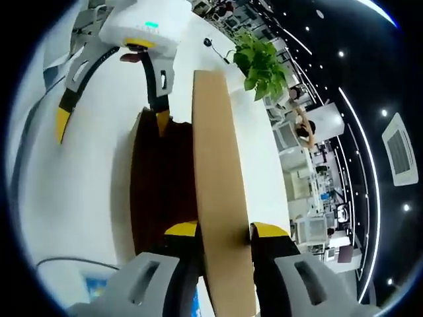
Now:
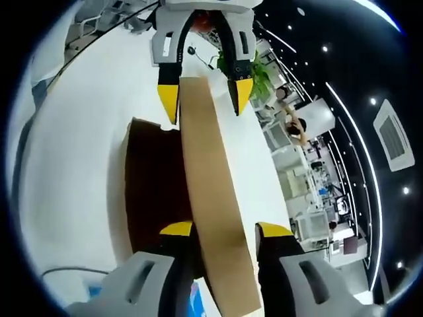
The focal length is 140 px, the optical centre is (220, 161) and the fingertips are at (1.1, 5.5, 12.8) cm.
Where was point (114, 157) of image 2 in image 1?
[121, 147]
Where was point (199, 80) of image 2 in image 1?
[215, 74]
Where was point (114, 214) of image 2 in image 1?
[117, 207]
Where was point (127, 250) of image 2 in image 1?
[129, 244]
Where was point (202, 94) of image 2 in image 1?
[218, 88]
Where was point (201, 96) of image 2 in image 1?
[217, 90]
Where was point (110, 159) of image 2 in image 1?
[116, 149]
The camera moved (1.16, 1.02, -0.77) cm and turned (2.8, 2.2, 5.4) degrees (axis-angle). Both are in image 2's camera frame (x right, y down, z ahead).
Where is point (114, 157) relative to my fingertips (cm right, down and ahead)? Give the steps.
Match in image 1: (121, 147)
Lens distortion: too large to triangulate
Depth ≈ 23.1 cm
Right of the camera ≈ -22.3 cm
Down from the camera ≈ -0.7 cm
Offset = (right, down, depth) - fingertips = (-22.3, -0.7, 23.1) - (1.1, 5.5, 12.8) = (-23.4, -6.2, 10.3) cm
Between the fingers? no
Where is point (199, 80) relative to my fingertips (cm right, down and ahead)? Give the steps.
Match in image 1: (215, 74)
Lens distortion: too large to triangulate
Depth ≈ 16.7 cm
Right of the camera ≈ -2.9 cm
Down from the camera ≈ -11.0 cm
Offset = (right, down, depth) - fingertips = (-2.9, -11.0, 16.7) - (1.1, 5.5, 12.8) = (-4.0, -16.5, 3.9) cm
Between the fingers? no
